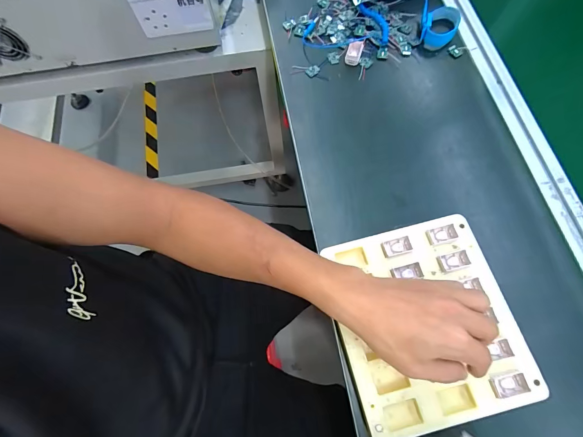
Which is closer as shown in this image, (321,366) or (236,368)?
(236,368)

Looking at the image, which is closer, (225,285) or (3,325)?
(3,325)

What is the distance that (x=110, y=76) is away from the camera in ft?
2.024

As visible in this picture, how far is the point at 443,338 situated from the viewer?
9.47 inches

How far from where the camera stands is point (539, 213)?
1.282 feet

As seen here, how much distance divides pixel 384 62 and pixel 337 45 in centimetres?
8.0

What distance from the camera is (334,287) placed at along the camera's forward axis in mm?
267

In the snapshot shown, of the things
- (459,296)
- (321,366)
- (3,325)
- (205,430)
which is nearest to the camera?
(3,325)

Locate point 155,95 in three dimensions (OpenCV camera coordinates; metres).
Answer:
(-0.628, -0.568, 1.397)

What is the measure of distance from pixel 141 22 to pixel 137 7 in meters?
0.026

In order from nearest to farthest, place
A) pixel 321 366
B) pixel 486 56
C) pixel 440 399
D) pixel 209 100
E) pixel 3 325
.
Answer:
pixel 3 325
pixel 440 399
pixel 486 56
pixel 321 366
pixel 209 100

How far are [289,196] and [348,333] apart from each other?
2.929ft

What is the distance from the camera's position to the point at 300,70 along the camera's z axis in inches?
18.74

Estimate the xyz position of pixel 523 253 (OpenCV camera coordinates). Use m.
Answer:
(0.286, 0.043, 0.375)

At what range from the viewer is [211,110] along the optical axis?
4.589 ft

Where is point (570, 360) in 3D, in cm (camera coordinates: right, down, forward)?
(30.5, 15.5, 33.1)

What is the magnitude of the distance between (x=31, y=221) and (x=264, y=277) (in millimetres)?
184

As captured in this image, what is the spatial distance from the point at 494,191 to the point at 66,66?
76.0 cm

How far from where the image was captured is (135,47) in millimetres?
559

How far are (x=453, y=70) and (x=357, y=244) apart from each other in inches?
13.09

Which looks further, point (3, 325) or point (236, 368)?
point (236, 368)

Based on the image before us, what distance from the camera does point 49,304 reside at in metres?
0.207

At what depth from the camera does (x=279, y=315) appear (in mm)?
537
